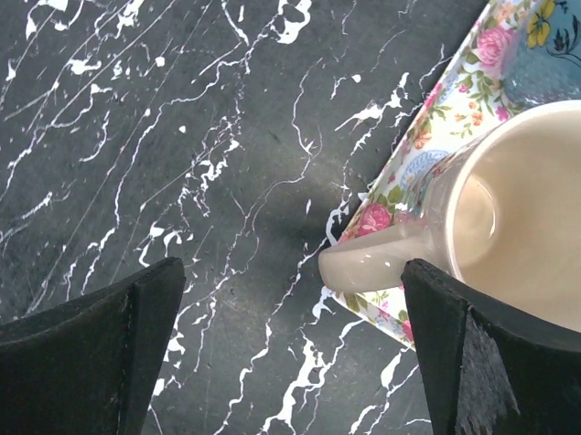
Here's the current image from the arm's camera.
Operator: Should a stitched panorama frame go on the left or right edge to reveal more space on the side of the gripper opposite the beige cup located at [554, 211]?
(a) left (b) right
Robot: a
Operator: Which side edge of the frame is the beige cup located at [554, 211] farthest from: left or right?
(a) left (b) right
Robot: a
